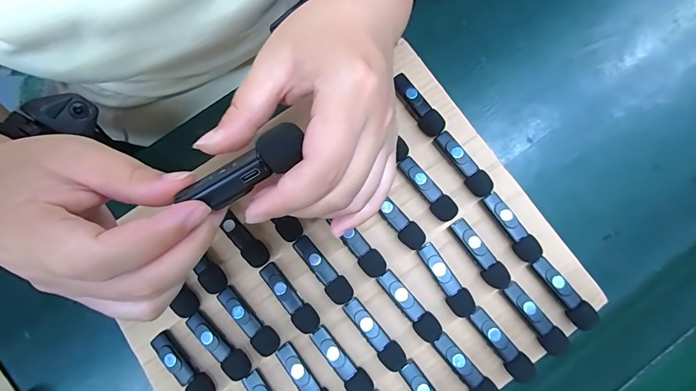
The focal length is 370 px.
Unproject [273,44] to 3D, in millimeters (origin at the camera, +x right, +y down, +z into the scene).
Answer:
(-35, -72, 175)

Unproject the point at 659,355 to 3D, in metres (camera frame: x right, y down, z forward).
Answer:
(0.264, 0.136, 0.311)

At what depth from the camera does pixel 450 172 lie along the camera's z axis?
0.329m

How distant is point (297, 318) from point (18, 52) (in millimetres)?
248

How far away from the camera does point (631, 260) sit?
0.313 m

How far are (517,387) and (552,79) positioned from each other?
276 mm

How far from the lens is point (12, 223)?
0.141m

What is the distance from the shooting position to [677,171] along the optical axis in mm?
325

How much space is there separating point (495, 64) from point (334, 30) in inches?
9.44

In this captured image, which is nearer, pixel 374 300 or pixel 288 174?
pixel 288 174

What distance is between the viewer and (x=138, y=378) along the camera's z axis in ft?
0.990

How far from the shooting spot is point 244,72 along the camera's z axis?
36.3cm

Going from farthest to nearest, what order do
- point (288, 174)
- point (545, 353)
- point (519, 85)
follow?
point (519, 85) > point (545, 353) > point (288, 174)

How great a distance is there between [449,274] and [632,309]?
0.523 ft

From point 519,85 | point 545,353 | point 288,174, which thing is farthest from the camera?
point 519,85

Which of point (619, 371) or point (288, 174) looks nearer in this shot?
point (288, 174)

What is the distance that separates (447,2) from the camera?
0.358 m

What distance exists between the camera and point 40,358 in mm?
309

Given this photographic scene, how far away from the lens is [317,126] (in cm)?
15.3

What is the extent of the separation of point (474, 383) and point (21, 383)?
14.54 inches

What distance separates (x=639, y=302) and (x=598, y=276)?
0.126 feet

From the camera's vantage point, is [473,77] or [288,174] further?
[473,77]

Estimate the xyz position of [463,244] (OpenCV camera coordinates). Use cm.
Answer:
(9.6, 4.1, 30.5)
